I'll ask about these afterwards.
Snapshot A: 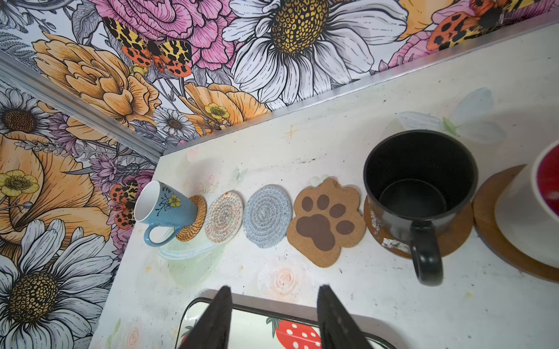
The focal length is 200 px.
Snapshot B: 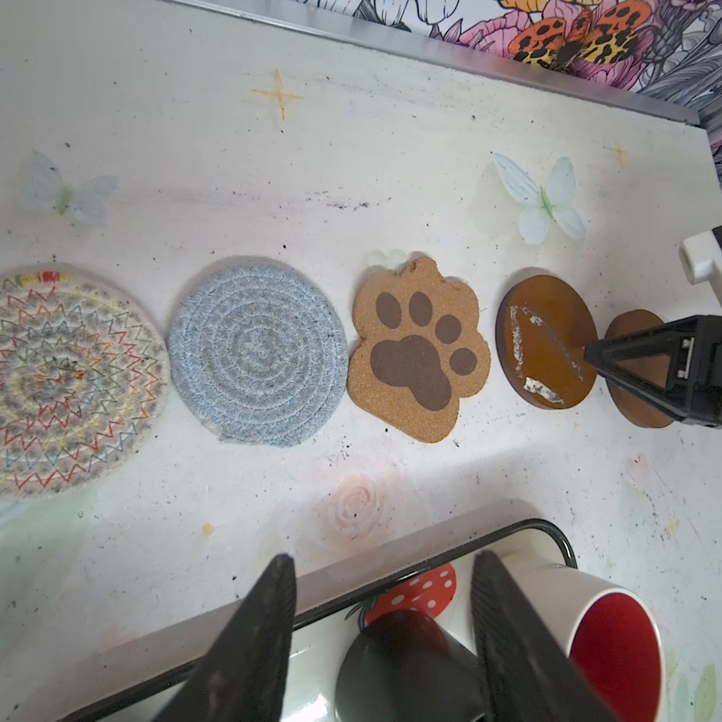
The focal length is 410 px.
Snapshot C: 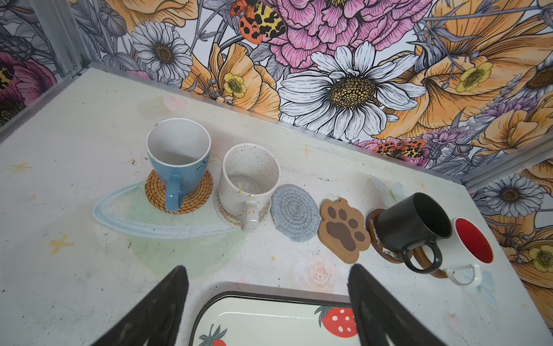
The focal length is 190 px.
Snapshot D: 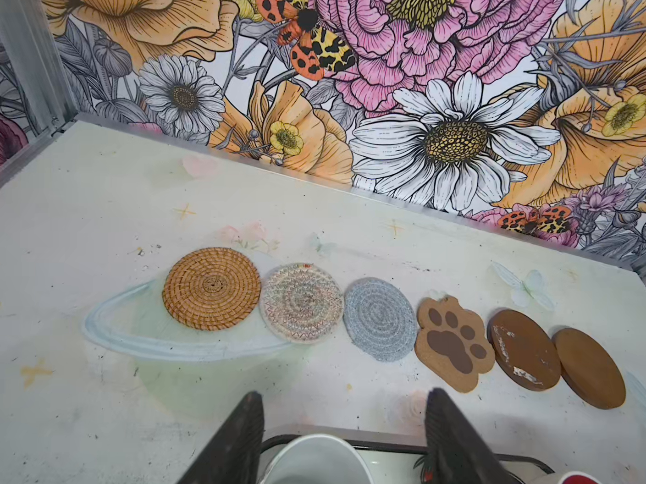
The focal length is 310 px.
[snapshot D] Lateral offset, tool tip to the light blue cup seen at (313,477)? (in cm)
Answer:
2.6 cm left
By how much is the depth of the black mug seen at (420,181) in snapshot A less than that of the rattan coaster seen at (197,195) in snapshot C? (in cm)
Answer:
10.2 cm
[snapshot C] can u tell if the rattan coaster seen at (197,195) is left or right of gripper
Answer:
left
